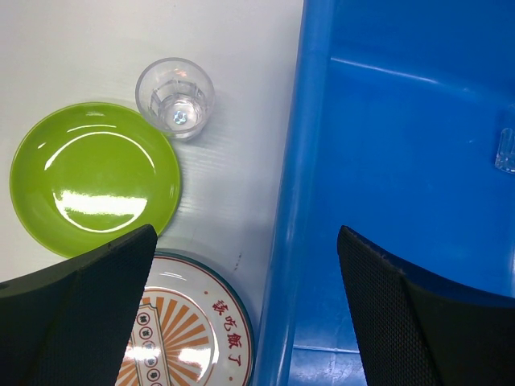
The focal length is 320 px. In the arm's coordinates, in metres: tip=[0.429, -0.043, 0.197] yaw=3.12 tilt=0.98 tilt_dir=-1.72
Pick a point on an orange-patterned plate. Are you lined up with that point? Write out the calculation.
Orange-patterned plate: at (191, 338)
Going straight down, the gripper lands at: (219, 227)
Error right in the image ~ -0.026 m
Error up in the image ~ -0.112 m
Image right, in the arm's axes = (cos(yaw), sin(yaw)) = (cos(3.12), sin(3.12)) = (-1.000, 0.022)
Image up, in the arm's axes = (-sin(yaw), cos(yaw)) = (-0.022, -1.000)
Move = error right * image right + error up * image up = -0.026 * (-1.000, 0.022) + (-0.112) * (-0.022, -1.000) = (0.028, 0.111) m
Goal = tip + move = (0.429, -0.043) + (0.028, 0.111) = (0.457, 0.068) m
Distance to move = sqrt(0.028**2 + 0.111**2) = 0.114 m
Lined up (within 0.02 m)? 0.114 >= 0.02, so no
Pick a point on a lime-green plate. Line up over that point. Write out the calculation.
Lime-green plate: at (95, 173)
Going straight down, the gripper lands at: (219, 227)
Error right in the image ~ -0.123 m
Error up in the image ~ 0.051 m
Image right, in the arm's axes = (cos(yaw), sin(yaw)) = (cos(3.12), sin(3.12)) = (-1.000, 0.022)
Image up, in the arm's axes = (-sin(yaw), cos(yaw)) = (-0.022, -1.000)
Move = error right * image right + error up * image up = -0.123 * (-1.000, 0.022) + 0.051 * (-0.022, -1.000) = (0.122, -0.054) m
Goal = tip + move = (0.429, -0.043) + (0.122, -0.054) = (0.551, -0.097) m
Distance to move = sqrt(0.122**2 + (-0.054)**2) = 0.133 m
Lined up before the move (within 0.02 m)? 0.133 >= 0.02, so no
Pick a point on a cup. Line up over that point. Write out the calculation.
Cup: at (174, 88)
Going straight down, the gripper lands at: (219, 227)
Error right in the image ~ -0.049 m
Error up in the image ~ 0.130 m
Image right, in the arm's axes = (cos(yaw), sin(yaw)) = (cos(3.12), sin(3.12)) = (-1.000, 0.022)
Image up, in the arm's axes = (-sin(yaw), cos(yaw)) = (-0.022, -1.000)
Move = error right * image right + error up * image up = -0.049 * (-1.000, 0.022) + 0.130 * (-0.022, -1.000) = (0.046, -0.131) m
Goal = tip + move = (0.429, -0.043) + (0.046, -0.131) = (0.475, -0.174) m
Distance to move = sqrt(0.046**2 + (-0.131)**2) = 0.139 m
Lined up before the move (within 0.02 m)? 0.139 >= 0.02, so no
